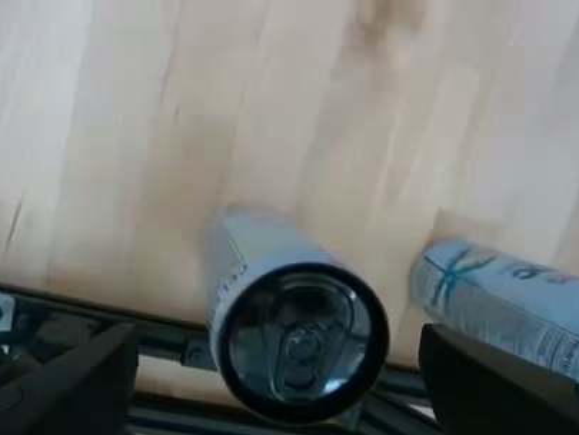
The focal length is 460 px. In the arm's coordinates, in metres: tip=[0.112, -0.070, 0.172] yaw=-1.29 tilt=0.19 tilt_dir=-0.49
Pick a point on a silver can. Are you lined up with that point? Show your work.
Silver can: at (299, 336)
Spot straight below the gripper: (250, 300)
Gap right in the image ~ 0.016 m
Gap up in the image ~ -0.013 m
Image right, in the arm's axes = (cos(yaw), sin(yaw)) = (cos(-1.29), sin(-1.29)) = (0.277, -0.961)
Image up, in the arm's axes = (-sin(yaw), cos(yaw)) = (0.961, 0.277)
Move = gap right * image right + gap up * image up = 0.016 * (0.277, -0.961) + (-0.013) * (0.961, 0.277) = (-0.008, -0.019) m
Goal = tip + move = (0.112, -0.070) + (-0.008, -0.019) = (0.104, -0.089) m
Distance to move = sqrt((-0.008)**2 + (-0.019)**2) = 0.021 m
Lined up (within 0.02 m)? 0.021 >= 0.02, so no
